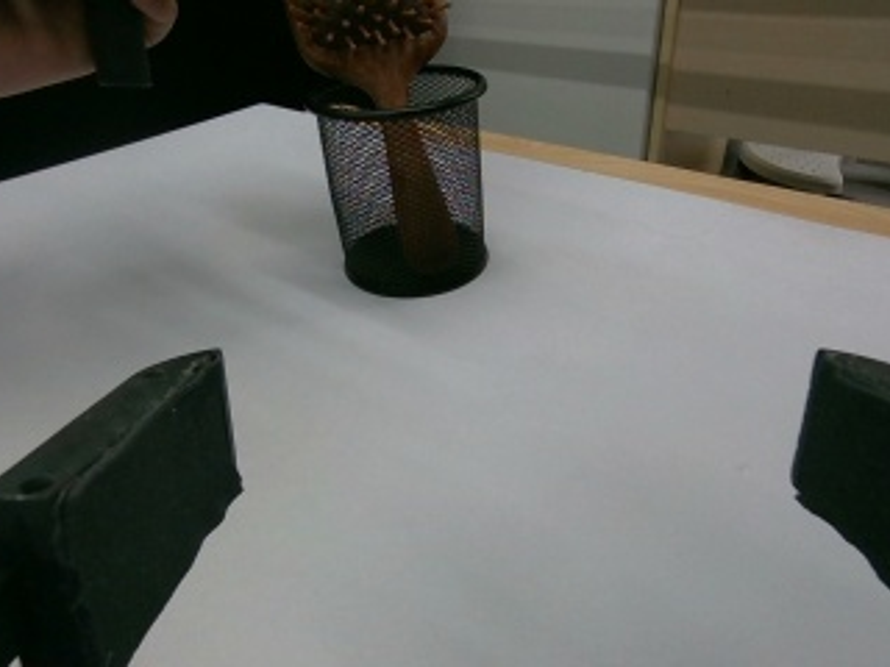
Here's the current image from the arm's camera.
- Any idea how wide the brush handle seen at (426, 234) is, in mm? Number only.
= 25
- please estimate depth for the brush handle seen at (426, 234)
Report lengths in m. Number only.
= 0.308
